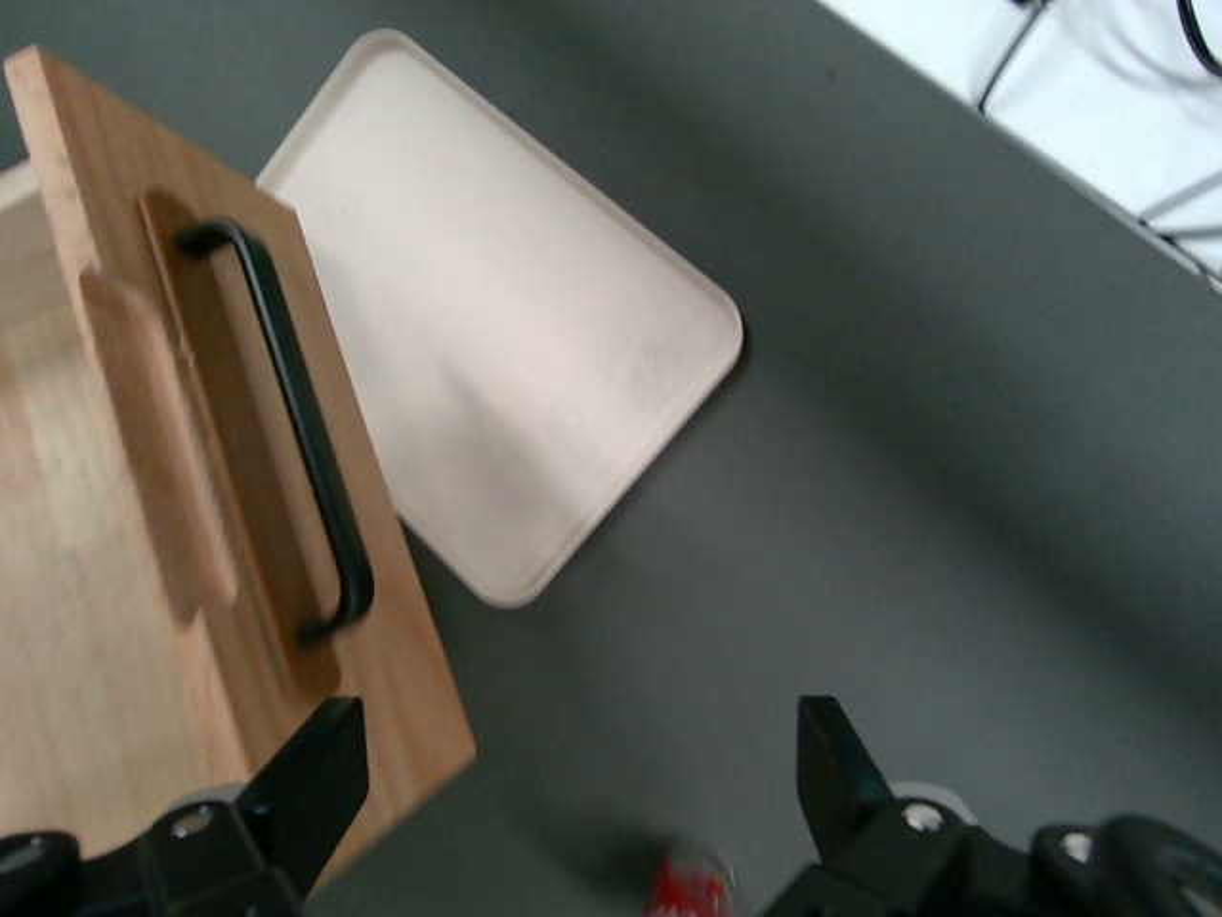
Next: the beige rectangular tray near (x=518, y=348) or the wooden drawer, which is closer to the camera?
wooden drawer
